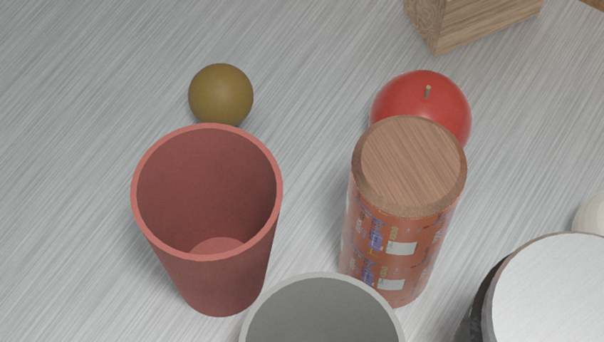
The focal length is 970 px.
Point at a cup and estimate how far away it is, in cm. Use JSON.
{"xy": [210, 213], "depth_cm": 53.7}
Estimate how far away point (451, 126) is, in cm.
54.5
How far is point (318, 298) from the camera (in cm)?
47.9
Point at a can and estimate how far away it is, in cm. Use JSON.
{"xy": [400, 204], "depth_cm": 42.9}
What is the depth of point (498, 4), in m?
0.602
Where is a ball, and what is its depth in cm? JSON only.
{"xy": [221, 95], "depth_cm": 56.6}
